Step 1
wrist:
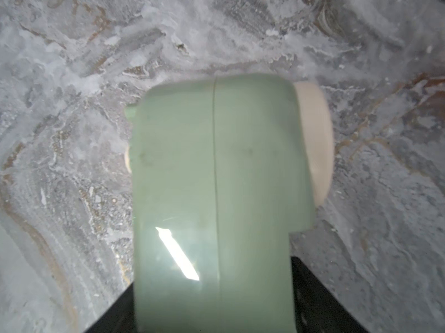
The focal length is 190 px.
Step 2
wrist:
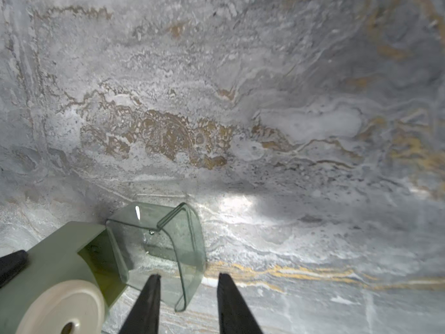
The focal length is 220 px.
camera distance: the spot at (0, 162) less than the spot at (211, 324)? no
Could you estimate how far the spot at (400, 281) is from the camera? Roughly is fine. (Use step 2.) 11 cm
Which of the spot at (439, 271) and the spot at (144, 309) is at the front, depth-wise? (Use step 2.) the spot at (144, 309)
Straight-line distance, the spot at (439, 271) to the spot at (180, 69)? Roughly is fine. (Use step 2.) 14 cm
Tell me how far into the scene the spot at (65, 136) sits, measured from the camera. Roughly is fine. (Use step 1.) 13 cm
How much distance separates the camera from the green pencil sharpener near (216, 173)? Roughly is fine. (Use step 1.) 6 cm
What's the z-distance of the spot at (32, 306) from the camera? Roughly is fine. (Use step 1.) 12 cm
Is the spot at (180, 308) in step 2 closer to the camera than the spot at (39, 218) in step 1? no
